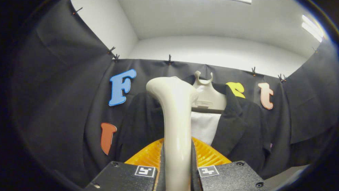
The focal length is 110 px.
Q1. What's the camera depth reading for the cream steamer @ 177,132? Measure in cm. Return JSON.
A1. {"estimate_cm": 11.0}

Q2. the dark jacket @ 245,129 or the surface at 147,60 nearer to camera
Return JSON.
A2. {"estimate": "dark jacket @ 245,129"}

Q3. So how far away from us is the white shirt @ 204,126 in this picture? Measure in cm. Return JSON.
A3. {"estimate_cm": 24.3}

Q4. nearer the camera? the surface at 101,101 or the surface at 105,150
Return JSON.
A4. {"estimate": "surface at 105,150"}

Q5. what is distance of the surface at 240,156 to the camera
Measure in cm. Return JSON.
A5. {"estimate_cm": 18.0}

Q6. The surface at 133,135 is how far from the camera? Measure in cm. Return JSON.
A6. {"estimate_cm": 23.9}

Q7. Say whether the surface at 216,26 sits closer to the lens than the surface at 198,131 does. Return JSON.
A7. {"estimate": false}

